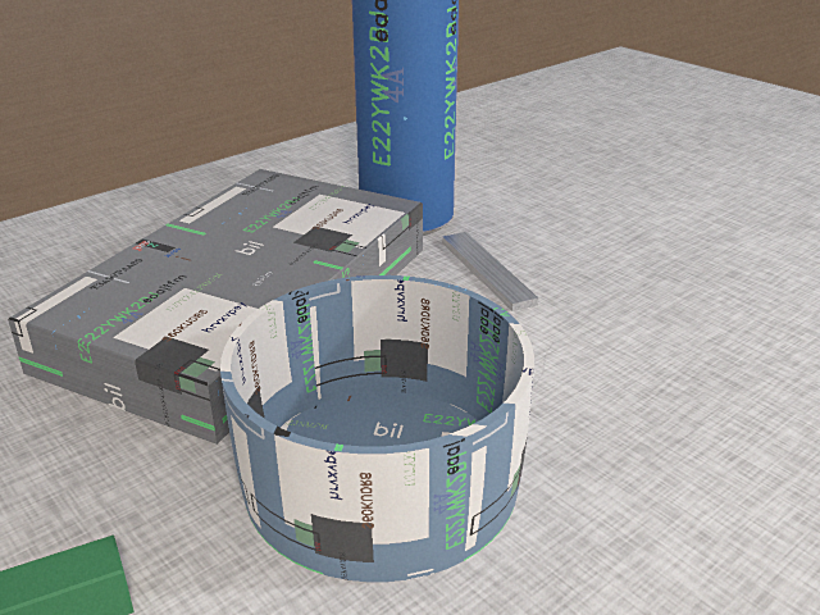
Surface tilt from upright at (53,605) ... 0°
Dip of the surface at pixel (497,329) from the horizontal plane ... 90°
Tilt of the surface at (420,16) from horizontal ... 90°
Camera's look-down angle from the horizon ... 31°
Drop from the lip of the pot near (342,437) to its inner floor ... 5.2 centimetres
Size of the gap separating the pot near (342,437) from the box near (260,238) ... 1.2 centimetres
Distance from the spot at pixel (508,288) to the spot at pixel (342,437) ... 13.1 centimetres
